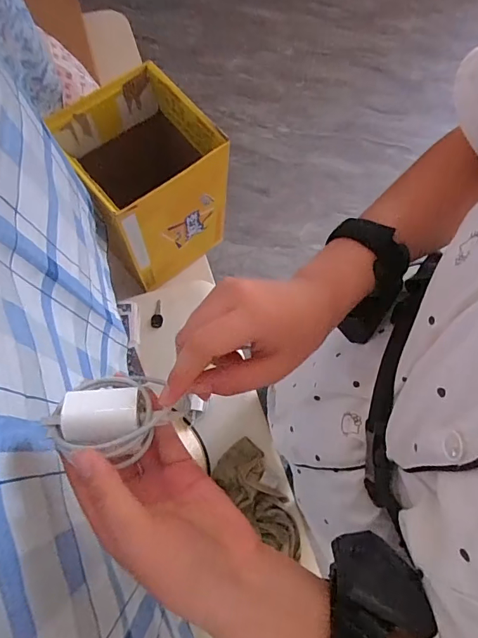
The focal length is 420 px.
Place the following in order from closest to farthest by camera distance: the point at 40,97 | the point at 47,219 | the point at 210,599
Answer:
the point at 210,599 → the point at 47,219 → the point at 40,97

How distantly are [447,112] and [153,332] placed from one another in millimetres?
1373

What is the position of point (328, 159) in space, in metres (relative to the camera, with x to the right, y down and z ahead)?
(0.315, -0.564, 1.479)

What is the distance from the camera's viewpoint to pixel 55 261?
419 mm

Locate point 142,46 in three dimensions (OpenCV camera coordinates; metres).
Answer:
(-0.336, -0.951, 1.460)

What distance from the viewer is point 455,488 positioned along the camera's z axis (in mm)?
208

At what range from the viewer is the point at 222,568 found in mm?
225

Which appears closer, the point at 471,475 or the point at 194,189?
the point at 471,475

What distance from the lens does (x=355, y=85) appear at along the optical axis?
154.7 centimetres

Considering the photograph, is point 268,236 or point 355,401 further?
point 268,236

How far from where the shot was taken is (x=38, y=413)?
297 millimetres

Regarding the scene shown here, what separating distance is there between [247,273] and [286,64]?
0.819m

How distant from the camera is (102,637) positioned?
28.2 cm

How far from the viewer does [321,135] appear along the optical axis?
1498 mm

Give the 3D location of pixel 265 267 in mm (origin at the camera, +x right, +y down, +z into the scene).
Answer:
(88, -169, 1364)

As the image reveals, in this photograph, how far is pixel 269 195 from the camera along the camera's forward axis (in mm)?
1429

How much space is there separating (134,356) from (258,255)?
2.323 ft

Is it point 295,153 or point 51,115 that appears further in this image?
point 295,153

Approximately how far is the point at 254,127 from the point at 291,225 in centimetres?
38.4

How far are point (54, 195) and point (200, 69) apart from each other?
1.318m

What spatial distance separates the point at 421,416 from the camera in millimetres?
236

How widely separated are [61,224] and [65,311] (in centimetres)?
9.1

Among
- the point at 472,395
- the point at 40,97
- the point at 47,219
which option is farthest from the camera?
the point at 40,97
